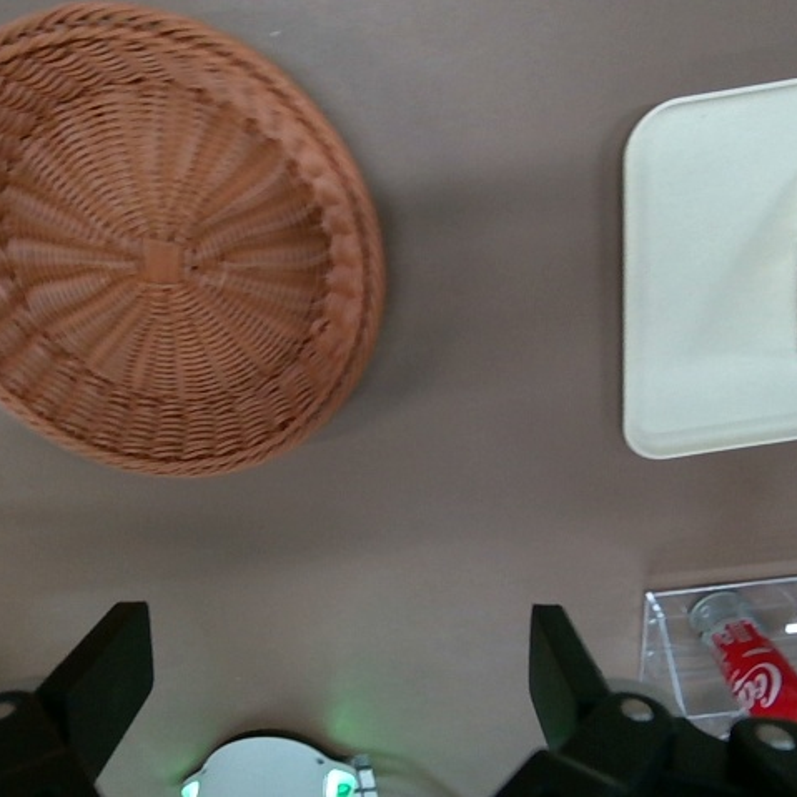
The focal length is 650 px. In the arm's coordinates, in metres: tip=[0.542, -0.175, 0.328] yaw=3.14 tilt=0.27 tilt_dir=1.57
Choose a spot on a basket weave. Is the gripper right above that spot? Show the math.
Basket weave: at (143, 223)
Spot straight below the gripper: (369, 309)
Error right in the image ≈ -0.149 m
Error up in the image ≈ 0.049 m
Image right, in the arm's axes = (cos(yaw), sin(yaw)) = (cos(3.14), sin(3.14)) = (-1.000, 0.002)
Image up, in the arm's axes = (-sin(yaw), cos(yaw)) = (-0.002, -1.000)
Move = error right · image right + error up · image up = -0.149 · (-1.000, 0.002) + 0.049 · (-0.002, -1.000) = (0.149, -0.049) m
New position = tip + move = (0.542, -0.175) + (0.149, -0.049) = (0.691, -0.224) m
Distance to move = √(0.149² + (-0.049)²) = 0.157 m
Lined up (within 0.02 m)? 0.157 ≥ 0.02, so no
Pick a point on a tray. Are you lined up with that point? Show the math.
Tray: at (716, 380)
Spot straight below the gripper: (369, 309)
Error right in the image ≈ 0.264 m
Error up in the image ≈ -0.079 m
Image right, in the arm's axes = (cos(yaw), sin(yaw)) = (cos(3.14), sin(3.14)) = (-1.000, 0.002)
Image up, in the arm's axes = (-sin(yaw), cos(yaw)) = (-0.002, -1.000)
Move = error right · image right + error up · image up = 0.264 · (-1.000, 0.002) + (-0.079) · (-0.002, -1.000) = (-0.264, 0.080) m
New position = tip + move = (0.542, -0.175) + (-0.264, 0.080) = (0.278, -0.095) m
Distance to move = √((-0.264)² + 0.080²) = 0.276 m
Lined up (within 0.02 m)? 0.276 ≥ 0.02, so no
